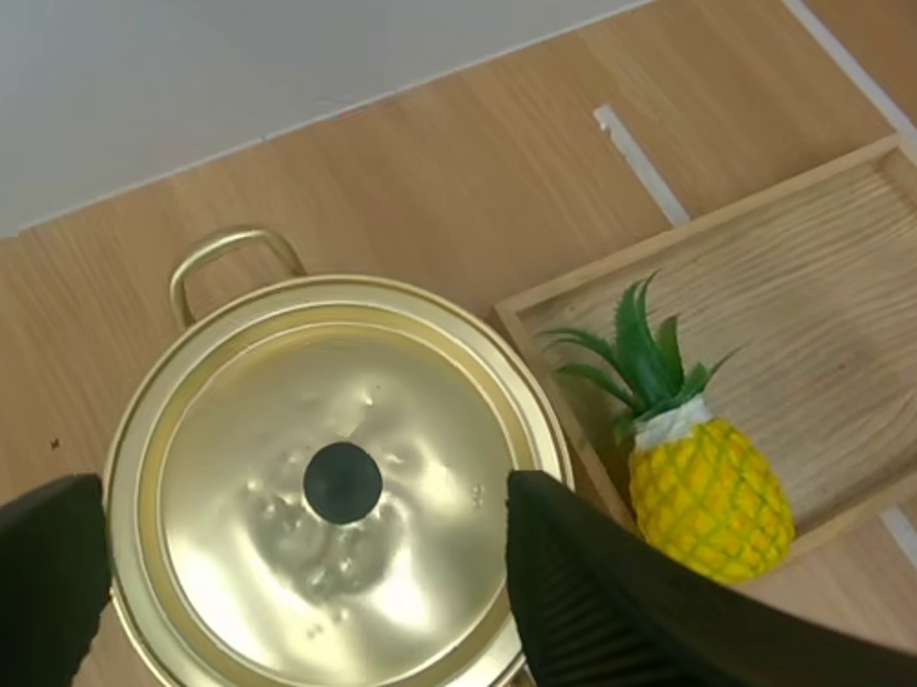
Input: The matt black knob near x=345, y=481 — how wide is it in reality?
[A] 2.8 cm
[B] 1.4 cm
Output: A
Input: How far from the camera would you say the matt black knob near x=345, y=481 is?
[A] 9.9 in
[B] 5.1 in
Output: A
